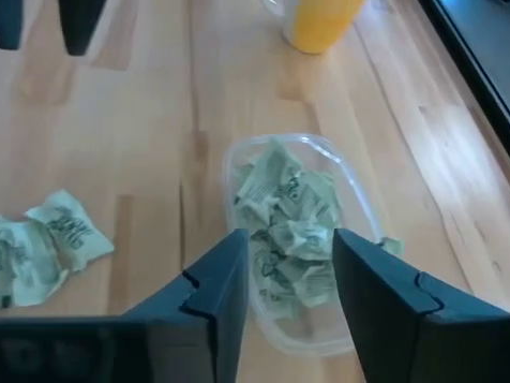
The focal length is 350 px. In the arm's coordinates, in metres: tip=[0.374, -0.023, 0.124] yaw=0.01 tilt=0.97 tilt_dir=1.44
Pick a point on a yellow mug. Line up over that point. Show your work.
Yellow mug: pixel (316, 17)
Spot straight below the gripper: (239, 336)
Offset right in the image ≈ 0.056 m
Offset up in the image ≈ 0.288 m
Image right, in the arm's axes = (cos(yaw), sin(yaw)) = (cos(0.01), sin(0.01)) = (1.000, 0.010)
Image up, in the arm's axes = (-sin(yaw), cos(yaw)) = (-0.010, 1.000)
Move = offset right × image right + offset up × image up = 0.056 × (1.000, 0.010) + 0.288 × (-0.010, 1.000) = (0.053, 0.289) m
New position = tip + move = (0.374, -0.023) + (0.053, 0.289) = (0.427, 0.266) m
Length of the move = √(0.053² + 0.289²) = 0.294 m
Lined up before moving (within 0.02 m)? 0.294 ≥ 0.02, so no
